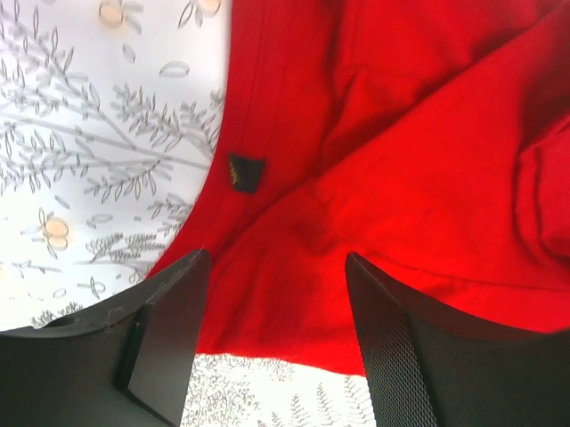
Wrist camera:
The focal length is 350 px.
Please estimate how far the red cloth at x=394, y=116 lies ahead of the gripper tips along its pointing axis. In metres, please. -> 0.044
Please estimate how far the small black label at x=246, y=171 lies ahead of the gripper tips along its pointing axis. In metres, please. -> 0.032
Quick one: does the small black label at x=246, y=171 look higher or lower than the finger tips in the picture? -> higher
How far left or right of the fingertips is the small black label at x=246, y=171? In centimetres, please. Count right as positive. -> -1.3
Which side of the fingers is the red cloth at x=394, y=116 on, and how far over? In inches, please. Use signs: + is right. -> 2.0
